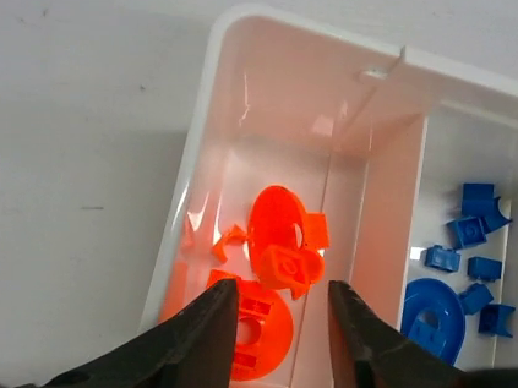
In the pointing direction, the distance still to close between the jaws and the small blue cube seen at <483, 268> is 0.07 metres.
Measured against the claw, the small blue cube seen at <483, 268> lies right.
